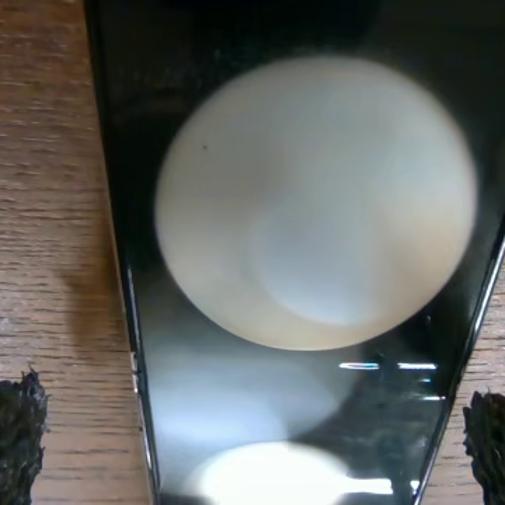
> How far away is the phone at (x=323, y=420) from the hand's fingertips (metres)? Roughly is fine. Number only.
0.02
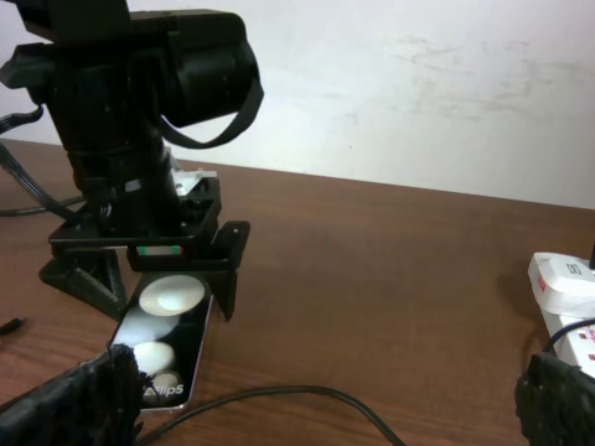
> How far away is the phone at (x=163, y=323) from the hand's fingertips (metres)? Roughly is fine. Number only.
0.29
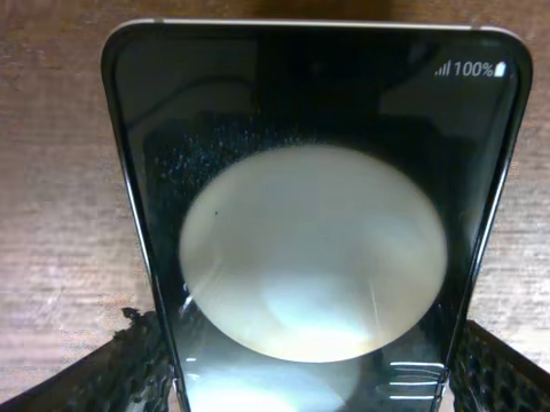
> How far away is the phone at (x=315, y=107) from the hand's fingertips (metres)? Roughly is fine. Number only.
0.06
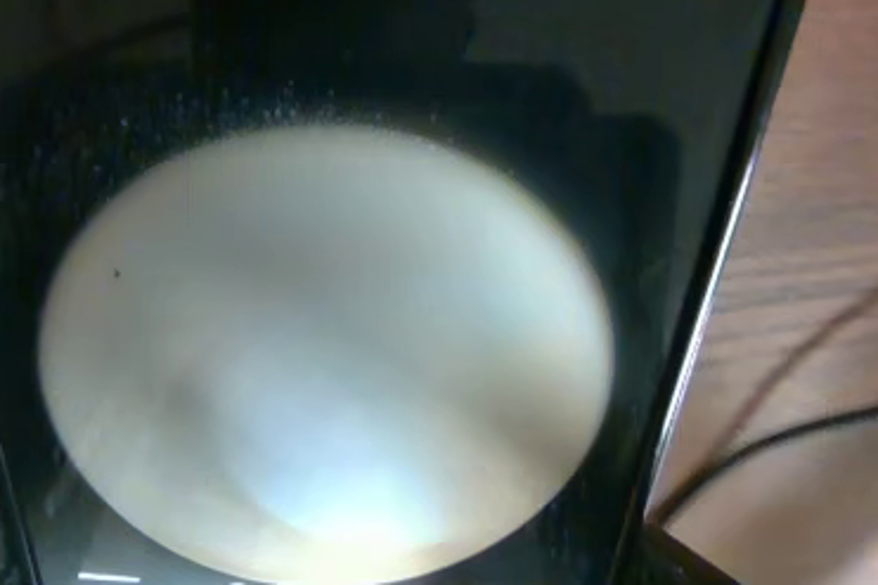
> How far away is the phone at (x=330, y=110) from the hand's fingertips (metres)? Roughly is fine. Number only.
0.06
